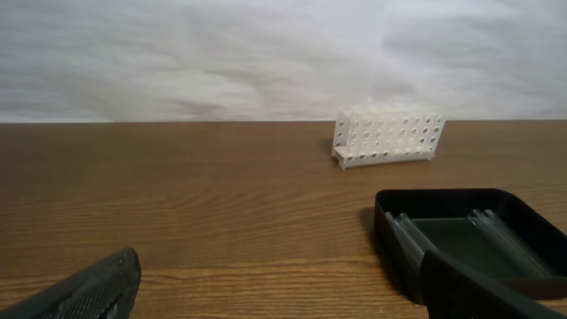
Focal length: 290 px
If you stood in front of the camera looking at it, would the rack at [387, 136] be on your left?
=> yes
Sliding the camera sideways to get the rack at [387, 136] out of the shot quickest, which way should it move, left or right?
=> left
